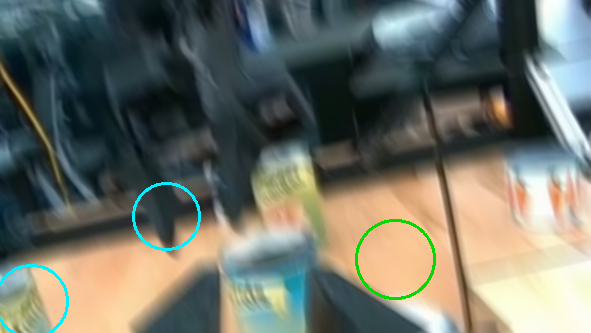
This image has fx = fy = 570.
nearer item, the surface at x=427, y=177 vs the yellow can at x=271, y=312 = the yellow can at x=271, y=312
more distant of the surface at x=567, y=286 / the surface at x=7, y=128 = the surface at x=7, y=128
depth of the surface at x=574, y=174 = 55.3 cm
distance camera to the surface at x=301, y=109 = 41.9 cm
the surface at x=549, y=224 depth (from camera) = 56.8 cm
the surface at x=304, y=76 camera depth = 111.5 cm
